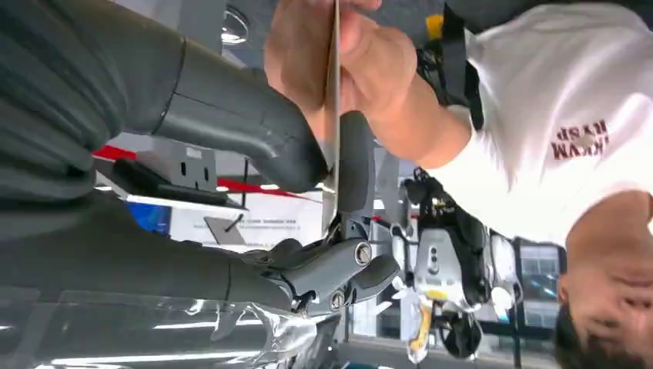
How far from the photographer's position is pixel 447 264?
1.29 metres

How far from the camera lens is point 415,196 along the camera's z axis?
4.777 ft

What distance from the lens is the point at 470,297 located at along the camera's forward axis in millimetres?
1242

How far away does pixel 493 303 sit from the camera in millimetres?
1179

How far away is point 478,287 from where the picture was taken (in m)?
1.24

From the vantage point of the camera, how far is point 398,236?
1.57m

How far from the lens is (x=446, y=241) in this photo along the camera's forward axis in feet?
4.30

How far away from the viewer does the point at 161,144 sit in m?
1.02
